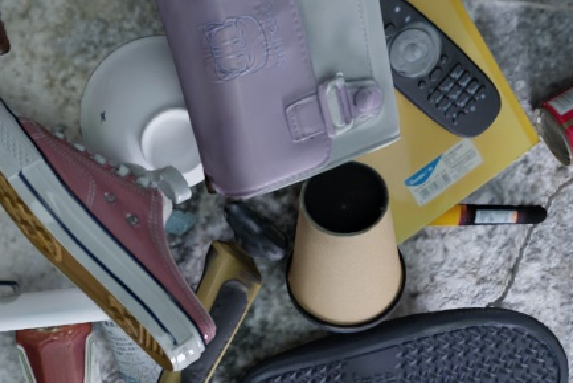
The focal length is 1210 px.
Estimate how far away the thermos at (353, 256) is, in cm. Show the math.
Edge pixels: (348, 162), (347, 331)
Actual span across the line of sight ≈ 12.3 cm
Span in the image = √((348 − 347)² + (331 − 162)²) = 169 px
Distance from the camera = focal length × actual span / span in the image = 1210 × 12.3 / 169 = 88.1 cm
